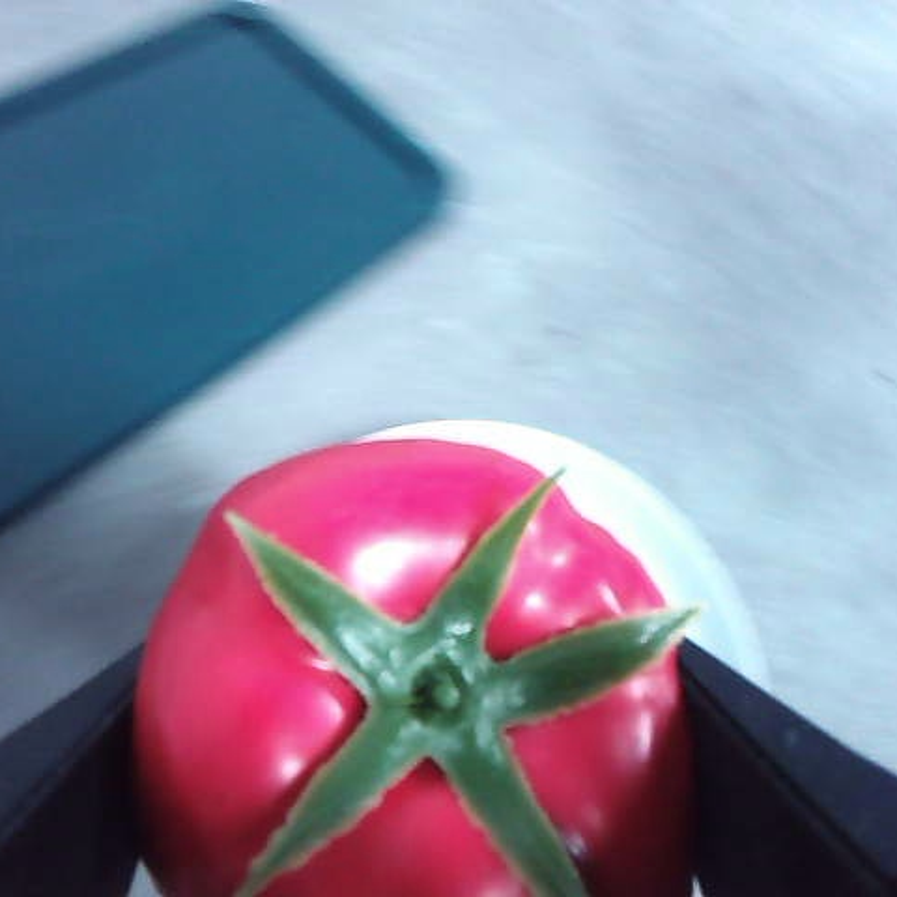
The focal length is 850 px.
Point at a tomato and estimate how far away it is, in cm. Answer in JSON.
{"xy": [408, 739], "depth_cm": 9.1}
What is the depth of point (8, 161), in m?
0.347
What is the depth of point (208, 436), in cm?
31.2
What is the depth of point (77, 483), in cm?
29.2
